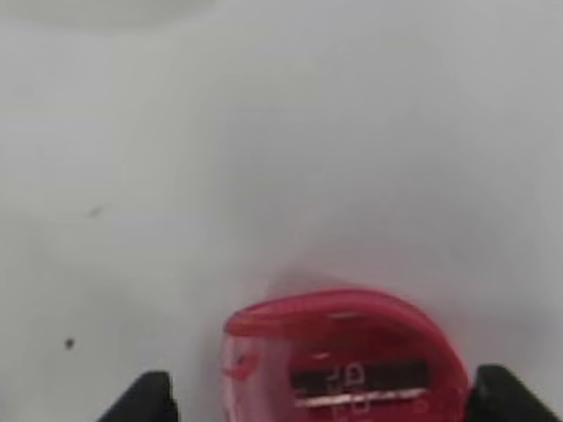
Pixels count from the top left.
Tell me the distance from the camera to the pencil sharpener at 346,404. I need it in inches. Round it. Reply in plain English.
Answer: Estimated at 5 inches.
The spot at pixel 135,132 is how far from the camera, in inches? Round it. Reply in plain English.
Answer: Maybe 6 inches.
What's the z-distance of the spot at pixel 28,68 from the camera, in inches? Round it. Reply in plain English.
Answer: Estimated at 6 inches.
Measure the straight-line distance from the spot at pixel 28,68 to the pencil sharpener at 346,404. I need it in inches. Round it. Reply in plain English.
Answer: About 3 inches, straight-line.
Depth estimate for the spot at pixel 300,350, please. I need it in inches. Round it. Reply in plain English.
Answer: That's 5 inches.
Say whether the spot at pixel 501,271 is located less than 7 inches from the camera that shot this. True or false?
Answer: True
